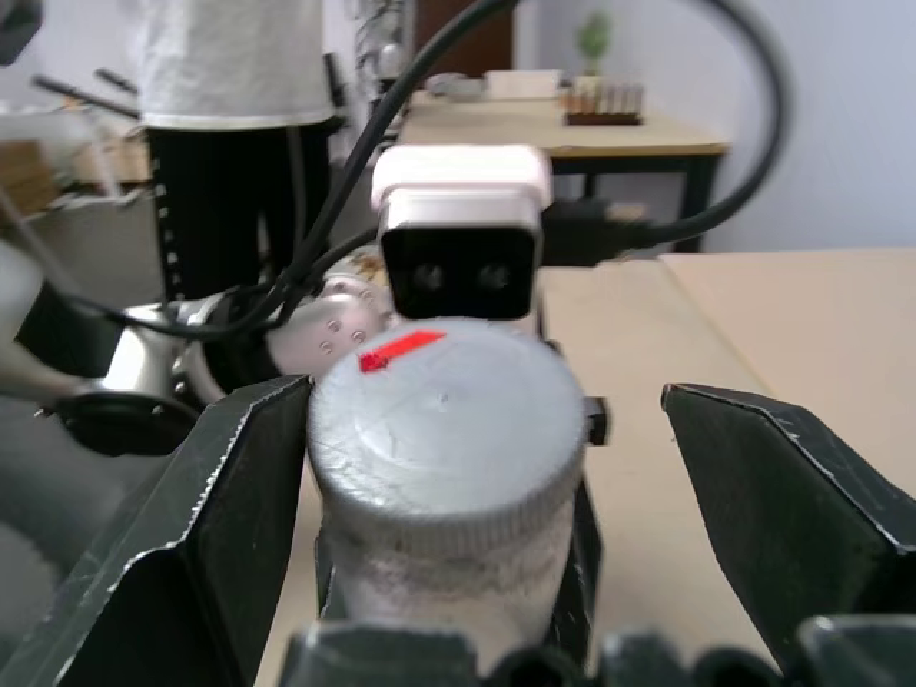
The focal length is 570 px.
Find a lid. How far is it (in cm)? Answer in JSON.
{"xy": [447, 447], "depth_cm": 8.4}
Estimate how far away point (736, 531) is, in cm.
8.1
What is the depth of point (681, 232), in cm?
16.4
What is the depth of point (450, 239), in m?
0.144
